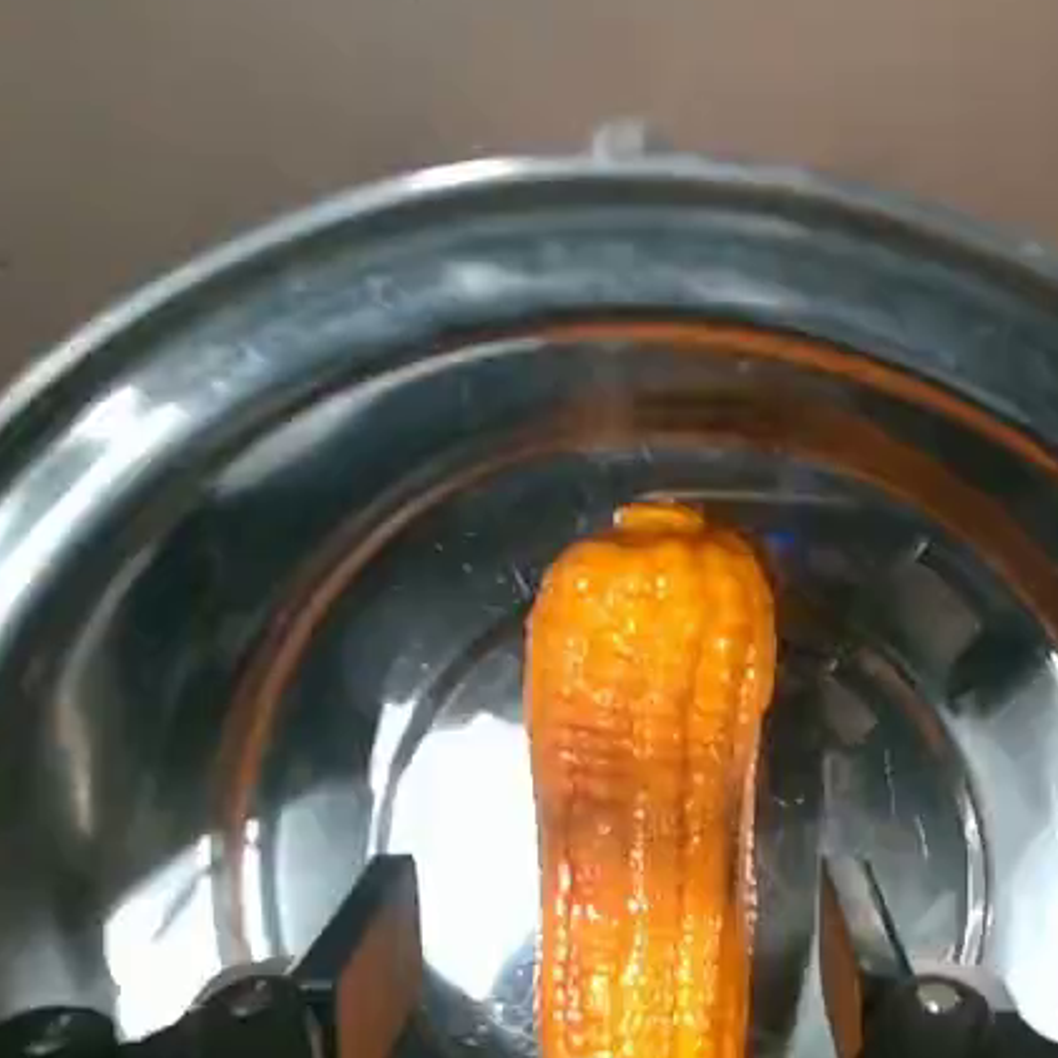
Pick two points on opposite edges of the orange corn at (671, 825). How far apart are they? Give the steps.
Actual span ~ 3.9 cm
Edges: (541, 825), (750, 825)
Span in pixels = 750 - 541 = 209 px
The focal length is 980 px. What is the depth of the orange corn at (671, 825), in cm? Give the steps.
Depth = focal length * actual span / span in pixels = 980 * 3.9 / 209 = 18.3 cm
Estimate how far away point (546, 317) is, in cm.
16.2
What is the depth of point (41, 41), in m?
0.281
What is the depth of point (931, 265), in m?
0.145
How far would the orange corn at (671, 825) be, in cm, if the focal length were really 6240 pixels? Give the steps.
Depth = focal length * actual span / span in pixels = 6240 * 3.9 / 209 = 116.4 cm
